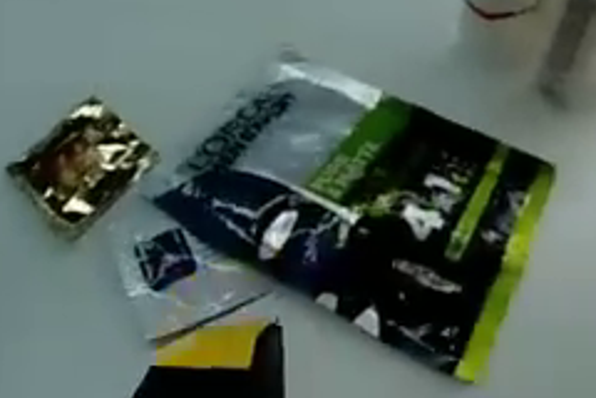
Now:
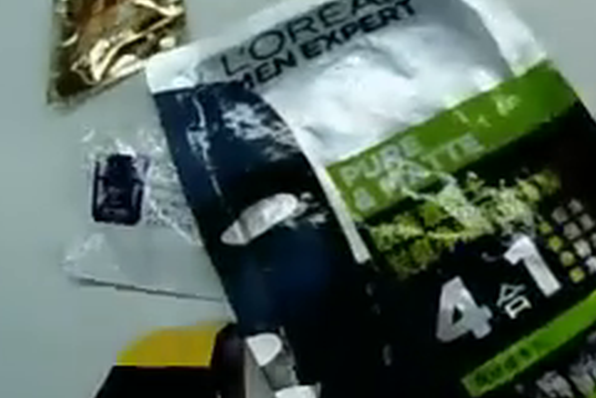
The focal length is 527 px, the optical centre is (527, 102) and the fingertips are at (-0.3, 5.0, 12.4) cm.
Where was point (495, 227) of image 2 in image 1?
[412, 176]
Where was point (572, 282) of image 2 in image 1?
[465, 184]
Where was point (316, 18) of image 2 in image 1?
[239, 119]
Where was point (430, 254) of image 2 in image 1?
[387, 202]
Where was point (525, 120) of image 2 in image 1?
[391, 125]
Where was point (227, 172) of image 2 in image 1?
[240, 218]
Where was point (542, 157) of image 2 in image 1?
[412, 138]
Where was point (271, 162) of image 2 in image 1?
[267, 200]
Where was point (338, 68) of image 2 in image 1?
[273, 138]
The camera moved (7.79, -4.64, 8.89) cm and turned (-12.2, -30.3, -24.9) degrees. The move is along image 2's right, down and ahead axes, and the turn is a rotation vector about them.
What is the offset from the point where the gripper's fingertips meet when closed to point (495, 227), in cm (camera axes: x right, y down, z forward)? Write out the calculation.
Match in image 1: (412, 176)
Lens distortion: small
With the camera's turn undone = (412, 176) rotated by (12.2, 30.3, 24.9) degrees = (694, 70)
Disparity in x = 694 - 495 = 199 px
Pixels from centre = 694 - 527 = 167 px
Depth = (focal length * move right - pixels from centre * move ahead) / disparity = (527 * 7.79 - 167 * 8.89) / 199 = (4105.33 - 1484.63) / 199 = 2620.7 / 199 = 13.2 cm
Right of the camera = (x - centre x) * depth / focal length = (495 - 527) * 13.2 / 527 = -0.8 cm
Down from the camera = (y - centre y) * depth / focal length = (227 - 102) * 13.2 / 527 = 3.1 cm
From the fingertips = (right, down, depth) - fingertips = (-0.8, 3.1, 13.2) - (-0.3, 5.0, 12.4) = (-0.5, -1.9, 0.8) cm
Is that point where the fingertips would close? no
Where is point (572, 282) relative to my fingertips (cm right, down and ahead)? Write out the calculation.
Match in image 1: (465, 184)
Lens distortion: small
With the camera's turn undone = (465, 184) rotated by (12.2, 30.3, 24.9) degrees = (742, 102)
Disparity in y = 102 - 282 = -180 px
Pixels from centre = 102 - 102 = 0 px
Depth = (focal length * move down - pixels from centre * move ahead) / disparity = (527 * (-4.64) - 0 * 8.89) / (-180) = (-2445.28 - 0) / (-180) = -2445.28 / (-180) = 13.6 cm
Right of the camera ≈ 1.2 cm
Down from the camera ≈ 4.8 cm
From the fingertips = (right, down, depth) - fingertips = (1.2, 4.8, 13.6) - (-0.3, 5.0, 12.4) = (1.5, -0.2, 1.2) cm
Is that point where the fingertips would close? maybe
